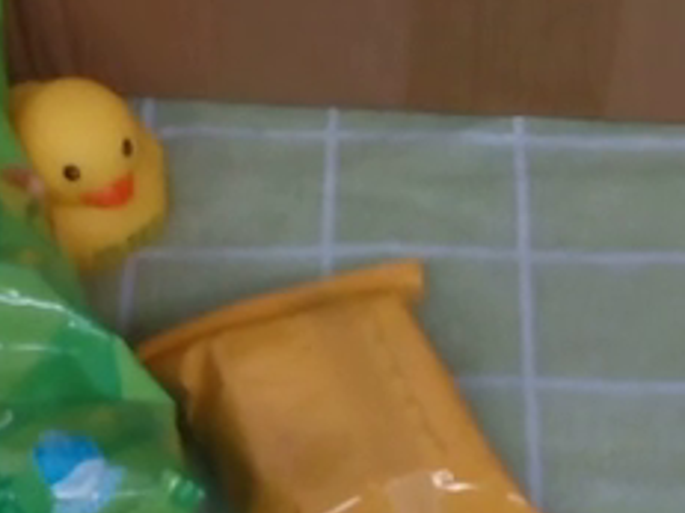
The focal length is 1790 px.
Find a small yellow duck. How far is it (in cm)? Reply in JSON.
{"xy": [87, 167], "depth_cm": 40.7}
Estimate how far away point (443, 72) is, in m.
0.452
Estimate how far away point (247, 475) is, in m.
0.373
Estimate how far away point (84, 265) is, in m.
0.428
